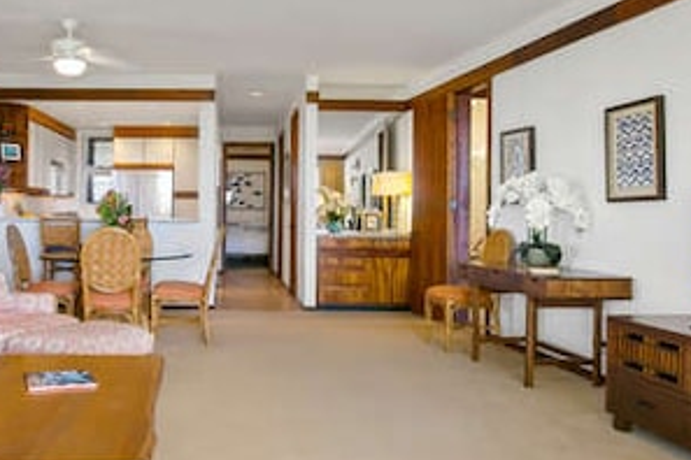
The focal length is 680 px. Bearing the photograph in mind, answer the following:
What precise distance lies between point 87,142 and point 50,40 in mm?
5037

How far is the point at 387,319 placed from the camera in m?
7.01

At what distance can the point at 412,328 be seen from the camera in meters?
6.50

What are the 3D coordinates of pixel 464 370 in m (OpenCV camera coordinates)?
(0.76, 0.96, 4.82)

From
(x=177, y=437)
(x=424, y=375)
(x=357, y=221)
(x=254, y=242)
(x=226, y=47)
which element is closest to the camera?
(x=177, y=437)

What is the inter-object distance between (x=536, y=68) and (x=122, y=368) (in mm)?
4067

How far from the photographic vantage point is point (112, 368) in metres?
2.53

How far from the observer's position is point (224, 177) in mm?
12114

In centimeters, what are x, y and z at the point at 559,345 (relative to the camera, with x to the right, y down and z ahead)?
(148, 83, 520)

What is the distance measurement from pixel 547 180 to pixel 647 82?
90cm

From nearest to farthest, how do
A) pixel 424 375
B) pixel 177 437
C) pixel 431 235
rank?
pixel 177 437 < pixel 424 375 < pixel 431 235

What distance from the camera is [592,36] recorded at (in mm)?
4789

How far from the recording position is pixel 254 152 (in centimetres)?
1248

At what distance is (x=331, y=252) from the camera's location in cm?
735

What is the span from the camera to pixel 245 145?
1231 cm

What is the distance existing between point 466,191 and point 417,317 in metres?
1.42

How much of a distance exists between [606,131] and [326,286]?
3.56 metres

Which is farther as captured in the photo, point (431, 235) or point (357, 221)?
point (357, 221)

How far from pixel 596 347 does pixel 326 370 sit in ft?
5.51

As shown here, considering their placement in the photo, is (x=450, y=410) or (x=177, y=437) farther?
(x=450, y=410)

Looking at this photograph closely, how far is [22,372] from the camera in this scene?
94.8 inches

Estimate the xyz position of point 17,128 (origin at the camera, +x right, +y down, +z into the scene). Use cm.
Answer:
(-364, -113, 700)

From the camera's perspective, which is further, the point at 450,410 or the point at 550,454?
the point at 450,410
